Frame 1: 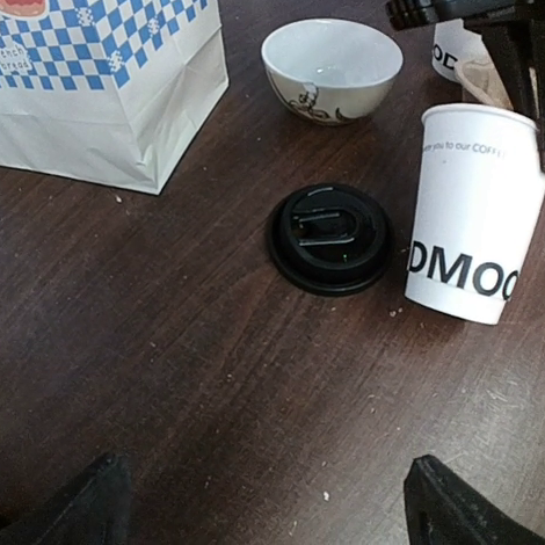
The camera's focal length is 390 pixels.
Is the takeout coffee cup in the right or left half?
Right.
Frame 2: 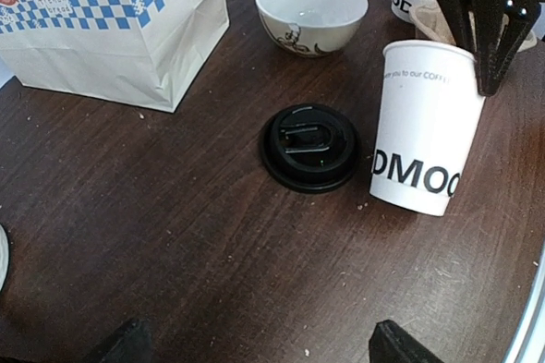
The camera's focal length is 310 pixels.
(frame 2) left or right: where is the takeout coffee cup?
Right.
